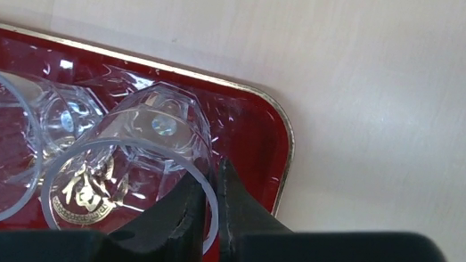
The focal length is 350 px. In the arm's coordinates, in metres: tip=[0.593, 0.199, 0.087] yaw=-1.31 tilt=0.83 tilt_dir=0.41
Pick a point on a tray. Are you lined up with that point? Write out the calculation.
Tray: pixel (256, 135)
Going straight down, the gripper lands at: (228, 154)
Offset right in the picture ~ 0.015 m
Offset up in the picture ~ 0.010 m
Picture right, in the arm's axes = (cos(yaw), sin(yaw)) = (cos(-1.31), sin(-1.31)) = (0.258, -0.966)
Picture up, in the arm's axes = (-sin(yaw), cos(yaw)) = (0.966, 0.258)
Move = offset right * picture right + offset up * picture up = 0.015 * (0.258, -0.966) + 0.010 * (0.966, 0.258) = (0.014, -0.012) m
Target = tip + move = (0.593, 0.199) + (0.014, -0.012) = (0.607, 0.187) m
Distance to move = sqrt(0.014**2 + (-0.012)**2) = 0.018 m
Lined up (within 0.02 m)? 0.018 < 0.02, so yes
